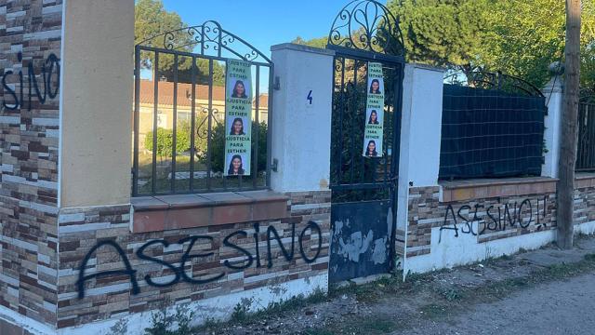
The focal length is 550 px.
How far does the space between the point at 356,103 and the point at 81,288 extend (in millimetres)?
3678

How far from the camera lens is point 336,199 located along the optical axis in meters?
6.67

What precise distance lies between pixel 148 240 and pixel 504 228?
18.9ft

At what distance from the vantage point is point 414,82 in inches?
266

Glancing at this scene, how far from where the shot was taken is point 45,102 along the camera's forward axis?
13.9 feet

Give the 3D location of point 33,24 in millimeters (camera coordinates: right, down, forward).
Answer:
(-2106, -1137, 4355)

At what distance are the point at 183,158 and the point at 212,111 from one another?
5.78 feet

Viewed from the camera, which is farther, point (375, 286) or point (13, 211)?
point (375, 286)

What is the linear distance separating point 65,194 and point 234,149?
168 cm

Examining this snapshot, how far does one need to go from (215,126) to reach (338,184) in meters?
1.54

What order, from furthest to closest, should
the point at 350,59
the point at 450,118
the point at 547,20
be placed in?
the point at 547,20
the point at 450,118
the point at 350,59

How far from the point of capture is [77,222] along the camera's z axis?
4176 millimetres

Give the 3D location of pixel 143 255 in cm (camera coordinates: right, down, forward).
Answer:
(-128, 73, 454)

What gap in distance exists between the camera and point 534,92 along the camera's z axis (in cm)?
965

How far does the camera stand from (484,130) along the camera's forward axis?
816cm

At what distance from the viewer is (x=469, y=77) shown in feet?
29.4

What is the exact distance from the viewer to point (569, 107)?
908 cm

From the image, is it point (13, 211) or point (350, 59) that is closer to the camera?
point (13, 211)

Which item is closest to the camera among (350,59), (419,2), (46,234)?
(46,234)

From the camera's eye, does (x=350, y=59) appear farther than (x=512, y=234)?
No

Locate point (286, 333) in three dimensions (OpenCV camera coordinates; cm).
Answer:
(-10, 153, 503)

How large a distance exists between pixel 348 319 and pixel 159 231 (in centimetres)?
214

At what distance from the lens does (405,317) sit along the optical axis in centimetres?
571
